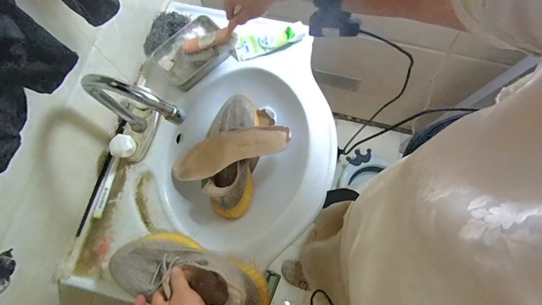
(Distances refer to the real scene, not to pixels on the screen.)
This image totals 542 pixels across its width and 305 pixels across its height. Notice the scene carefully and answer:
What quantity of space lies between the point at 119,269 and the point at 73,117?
0.838 ft

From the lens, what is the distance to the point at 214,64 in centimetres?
60.4

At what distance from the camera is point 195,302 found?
403 mm

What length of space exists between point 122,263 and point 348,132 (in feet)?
3.66

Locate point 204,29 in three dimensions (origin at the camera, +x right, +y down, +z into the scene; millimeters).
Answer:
(-140, -259, 616)

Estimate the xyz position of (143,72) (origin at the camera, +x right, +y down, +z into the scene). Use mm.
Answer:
(-265, -166, 606)

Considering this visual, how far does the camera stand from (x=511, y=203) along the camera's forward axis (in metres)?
0.16

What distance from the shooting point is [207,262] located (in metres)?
0.45

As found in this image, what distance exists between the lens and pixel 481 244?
0.16 m

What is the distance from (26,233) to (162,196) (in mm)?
200

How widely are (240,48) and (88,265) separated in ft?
1.64

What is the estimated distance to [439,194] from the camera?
0.22 meters

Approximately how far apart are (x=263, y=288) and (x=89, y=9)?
43.1 cm

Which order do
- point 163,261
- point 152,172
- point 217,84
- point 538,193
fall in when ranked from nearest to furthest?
point 538,193
point 163,261
point 152,172
point 217,84

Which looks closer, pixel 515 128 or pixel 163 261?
pixel 515 128

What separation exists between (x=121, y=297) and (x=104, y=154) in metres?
0.26

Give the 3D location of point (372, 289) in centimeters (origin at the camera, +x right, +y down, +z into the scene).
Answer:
(9.2, 12.4, 26.6)

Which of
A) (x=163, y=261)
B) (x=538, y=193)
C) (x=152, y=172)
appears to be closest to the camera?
(x=538, y=193)

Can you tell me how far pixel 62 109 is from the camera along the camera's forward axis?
0.44m

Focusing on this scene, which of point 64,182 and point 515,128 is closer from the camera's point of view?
point 515,128

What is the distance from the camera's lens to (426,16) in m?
0.32

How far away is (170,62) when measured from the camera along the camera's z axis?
61.2 cm

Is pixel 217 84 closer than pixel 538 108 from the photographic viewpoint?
No
